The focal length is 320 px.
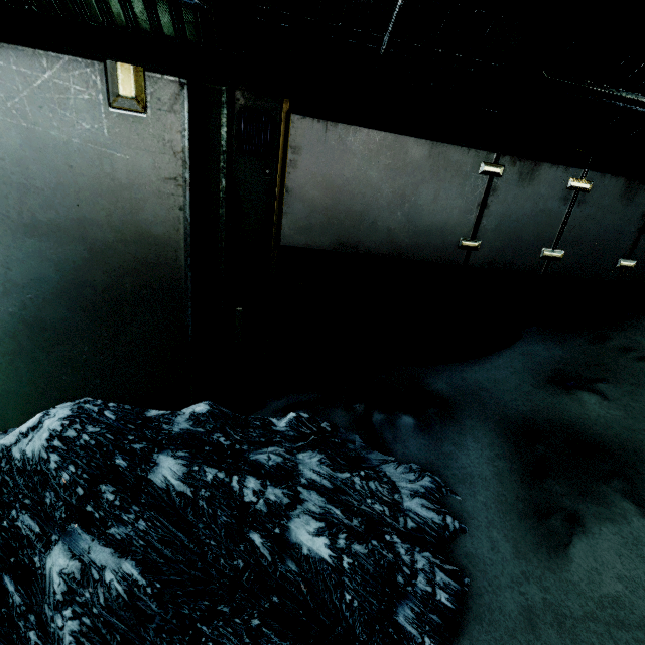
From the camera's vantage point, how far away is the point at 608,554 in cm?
113

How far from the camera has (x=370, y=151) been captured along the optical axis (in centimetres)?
152

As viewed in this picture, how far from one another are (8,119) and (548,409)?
110 inches

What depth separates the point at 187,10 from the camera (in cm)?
109

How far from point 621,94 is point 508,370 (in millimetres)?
1437

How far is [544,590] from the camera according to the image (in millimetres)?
1110

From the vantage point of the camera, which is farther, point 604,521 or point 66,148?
point 66,148

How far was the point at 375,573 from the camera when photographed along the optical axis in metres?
1.09

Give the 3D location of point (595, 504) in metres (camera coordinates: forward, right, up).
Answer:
(1.25, 1.06, -0.71)

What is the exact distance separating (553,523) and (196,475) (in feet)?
4.39

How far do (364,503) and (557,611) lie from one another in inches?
27.1

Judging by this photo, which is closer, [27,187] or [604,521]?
[604,521]

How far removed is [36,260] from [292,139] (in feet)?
4.29

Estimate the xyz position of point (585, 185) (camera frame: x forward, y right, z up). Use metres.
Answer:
(1.73, 1.41, 0.73)

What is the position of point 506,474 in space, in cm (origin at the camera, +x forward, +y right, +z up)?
(145, 83, -68)

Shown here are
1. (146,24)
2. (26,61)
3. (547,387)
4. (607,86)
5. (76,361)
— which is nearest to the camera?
(146,24)

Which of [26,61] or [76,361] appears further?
[76,361]

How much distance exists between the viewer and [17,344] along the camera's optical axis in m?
1.63

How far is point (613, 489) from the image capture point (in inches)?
50.7

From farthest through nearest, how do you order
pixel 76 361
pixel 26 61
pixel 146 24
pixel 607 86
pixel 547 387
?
pixel 547 387
pixel 76 361
pixel 607 86
pixel 26 61
pixel 146 24

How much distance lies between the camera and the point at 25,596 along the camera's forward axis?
87 centimetres

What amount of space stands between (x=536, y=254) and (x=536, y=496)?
4.18 feet

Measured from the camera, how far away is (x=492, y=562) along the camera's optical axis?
3.96 feet
